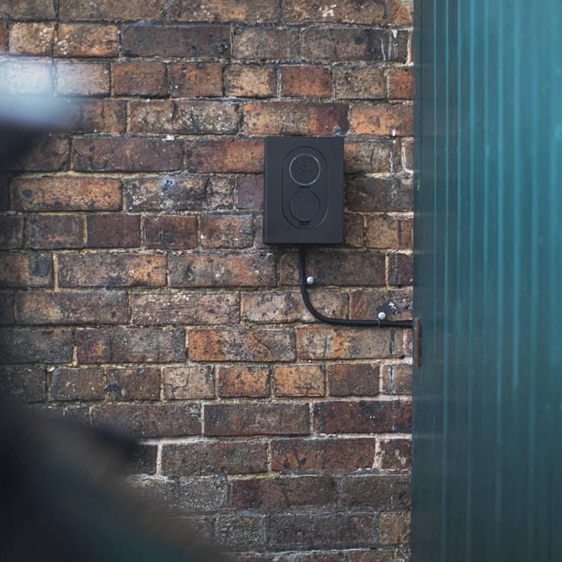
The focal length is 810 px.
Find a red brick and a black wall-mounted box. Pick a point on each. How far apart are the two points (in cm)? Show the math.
Red brick: pixel (349, 343), depth ≈ 169.9 cm
Black wall-mounted box: pixel (303, 190), depth ≈ 163.7 cm
Gap in the image plane ≈ 33.0 cm
Depth gap = 169.9 − 163.7 = 6.2 cm
Total distance = √(gap in the image plane² + depth gap²) = √(33.0² + 6.2²) = 33.6 cm
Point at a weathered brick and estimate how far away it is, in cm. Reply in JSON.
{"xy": [72, 307], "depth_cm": 167.2}
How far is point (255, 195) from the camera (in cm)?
167.8
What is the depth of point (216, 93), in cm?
167.3
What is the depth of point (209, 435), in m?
1.688
